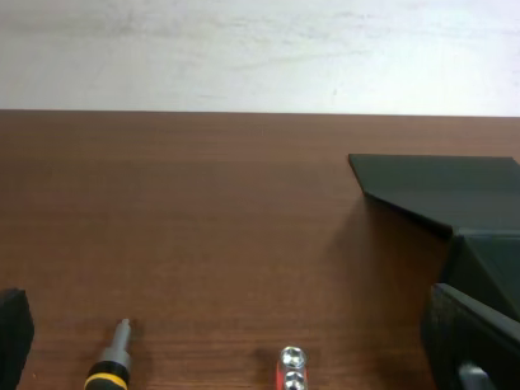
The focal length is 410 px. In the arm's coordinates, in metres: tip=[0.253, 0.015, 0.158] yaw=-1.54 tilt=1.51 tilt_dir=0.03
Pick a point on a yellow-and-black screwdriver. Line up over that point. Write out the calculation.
Yellow-and-black screwdriver: at (112, 369)
Where the gripper would land: below the picture
Error right in the picture ≈ -0.065 m
Error up in the picture ≈ 0.083 m
Picture right, in the arm's axes = (cos(yaw), sin(yaw)) = (cos(-1.54), sin(-1.54)) = (0.031, -1.000)
Picture up, in the arm's axes = (-sin(yaw), cos(yaw)) = (1.000, 0.031)
Move = error right × picture right + error up × picture up = -0.065 × (0.031, -1.000) + 0.083 × (1.000, 0.031) = (0.081, 0.068) m
Target = tip + move = (0.253, 0.015) + (0.081, 0.068) = (0.334, 0.083) m
Distance to move = √(0.081² + 0.068²) = 0.106 m
Lined up before the move (within 0.02 m)? 0.106 ≥ 0.02, so no
